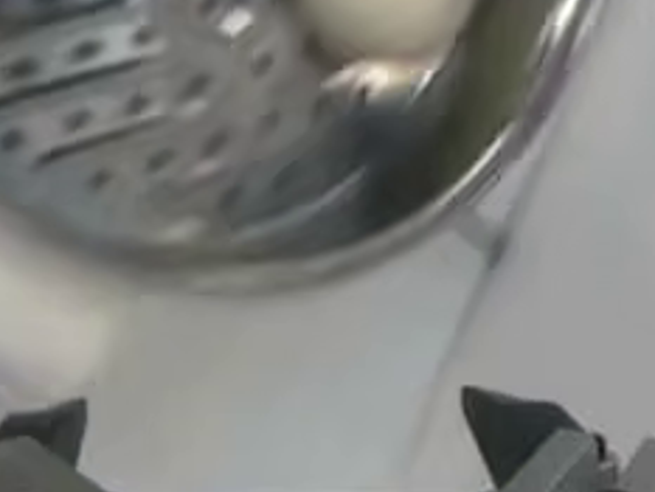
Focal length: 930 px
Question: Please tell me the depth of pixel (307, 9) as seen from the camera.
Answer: Around 36.6 cm.

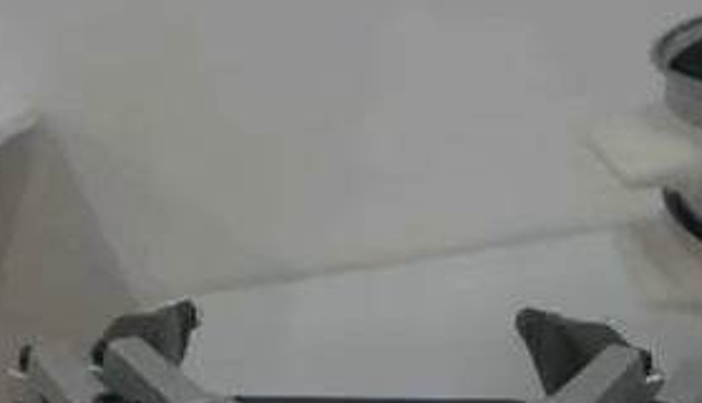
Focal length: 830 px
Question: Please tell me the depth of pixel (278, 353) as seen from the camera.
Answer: Around 65.6 cm.

